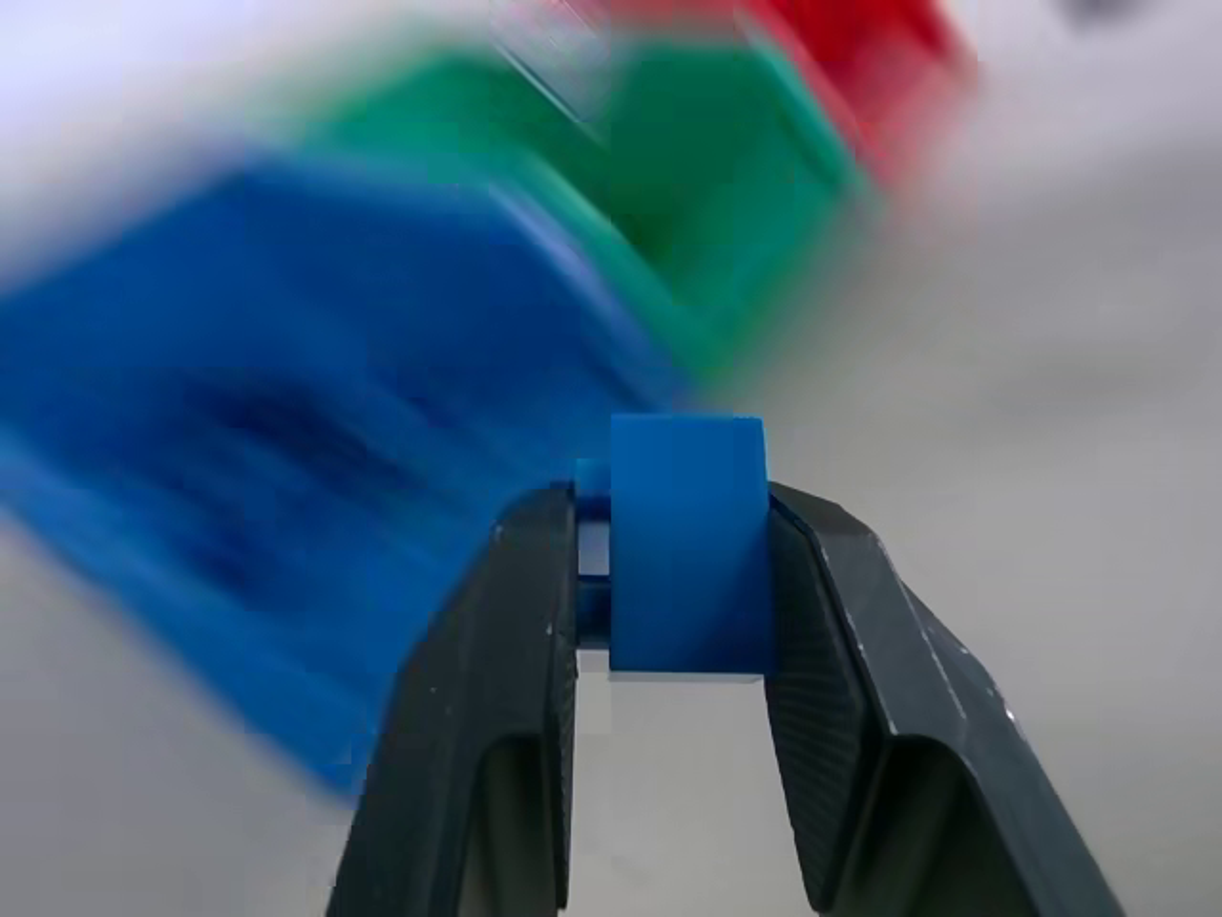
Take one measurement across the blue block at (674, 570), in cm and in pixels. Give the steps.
Physical size ≈ 2.9 cm
Edges: (673, 414), (676, 672)
Size in the image = √((676 - 673)² + (672 - 414)²) = 258 px
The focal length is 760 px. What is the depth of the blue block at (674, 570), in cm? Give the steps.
Depth = focal length × physical size / size in the image = 760 × 2.9 / 258 = 8.5 cm
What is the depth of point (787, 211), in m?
0.268
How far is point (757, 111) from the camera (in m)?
0.259
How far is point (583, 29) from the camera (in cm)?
27.7
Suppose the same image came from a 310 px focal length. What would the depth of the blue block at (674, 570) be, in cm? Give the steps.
Depth = focal length × physical size / size in the image = 310 × 2.9 / 258 = 3.5 cm
